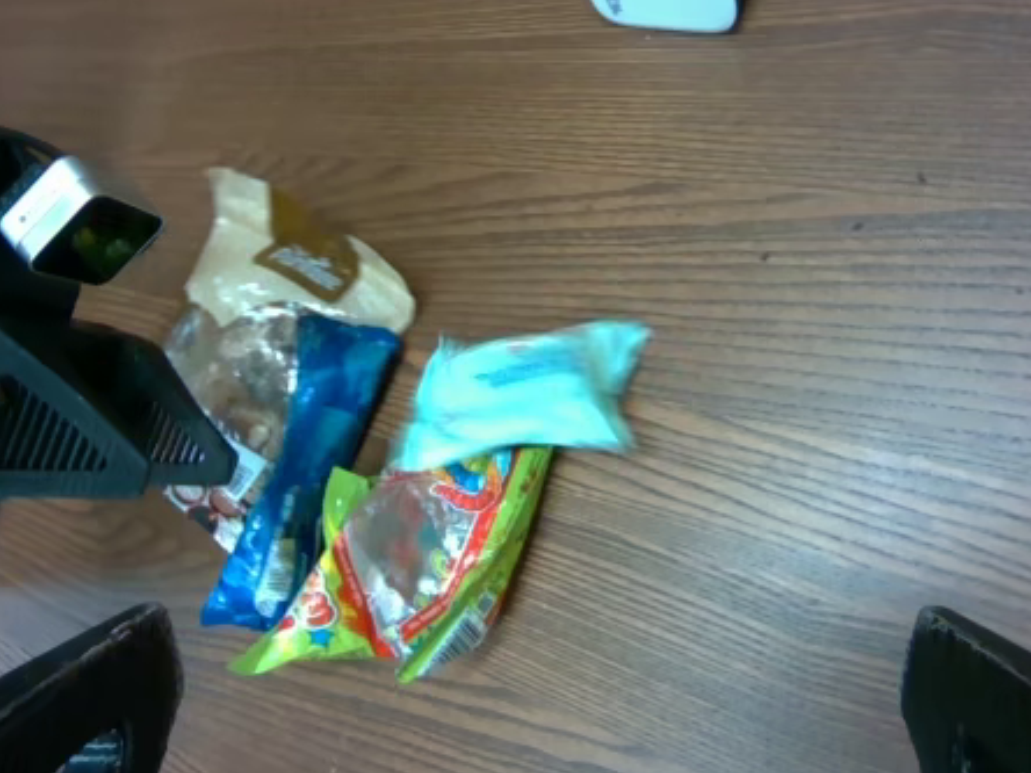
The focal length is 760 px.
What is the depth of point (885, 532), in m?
0.334
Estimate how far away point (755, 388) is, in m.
0.372
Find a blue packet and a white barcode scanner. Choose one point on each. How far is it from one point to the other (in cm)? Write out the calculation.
Blue packet: at (344, 351), depth ≈ 44.9 cm
White barcode scanner: at (679, 1), depth ≈ 40.9 cm
Gap in the image plane ≈ 27.0 cm
Depth gap = 44.9 - 40.9 = 4.0 cm
Distance = √(gap in the image plane² + depth gap²) = √(27.0² + 4.0²) = 27.3 cm
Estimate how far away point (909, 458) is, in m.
0.336
